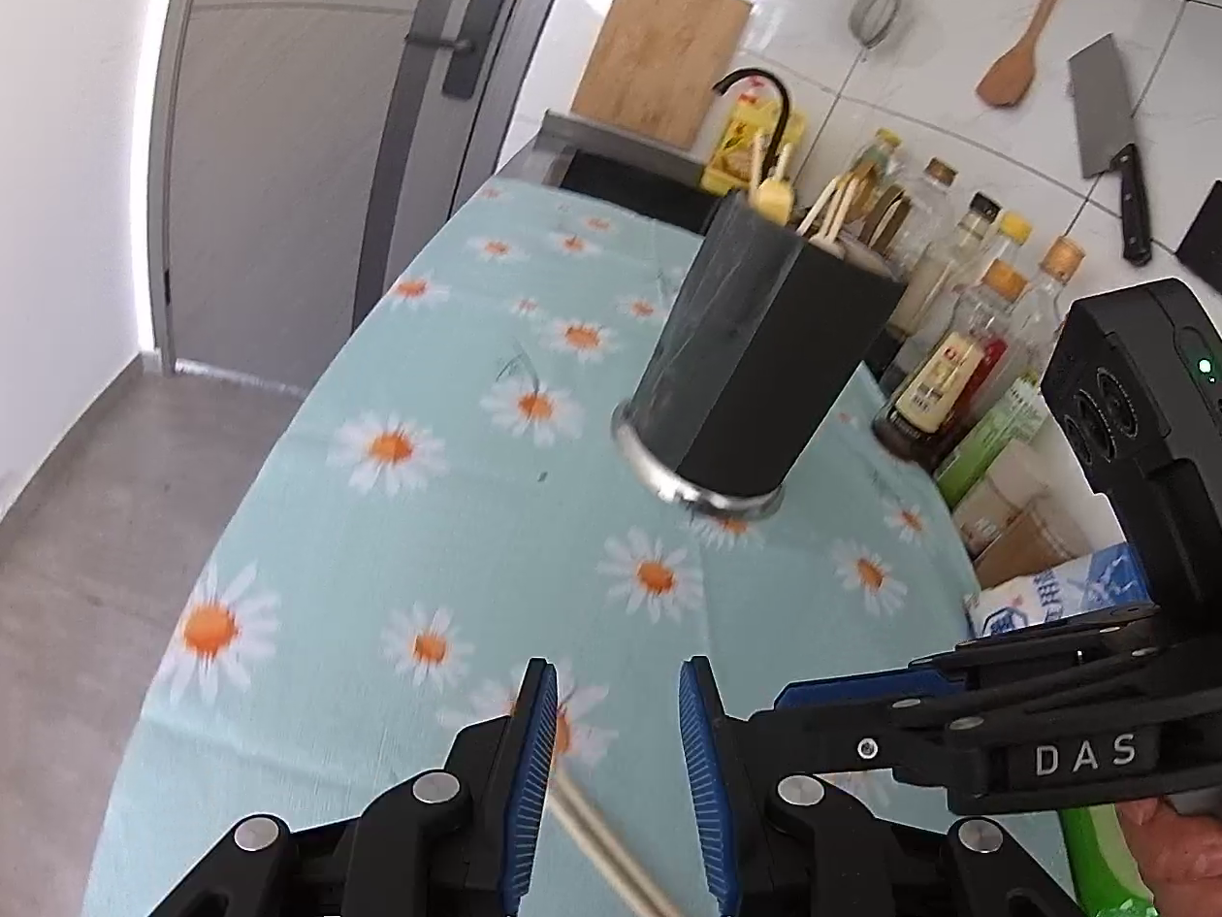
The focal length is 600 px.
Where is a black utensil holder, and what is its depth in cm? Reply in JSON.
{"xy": [755, 374], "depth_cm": 28.7}
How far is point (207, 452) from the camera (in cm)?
126.5
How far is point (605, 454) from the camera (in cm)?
34.7
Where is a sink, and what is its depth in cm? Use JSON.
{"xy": [628, 170], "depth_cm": 101.2}
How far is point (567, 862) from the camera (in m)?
0.186
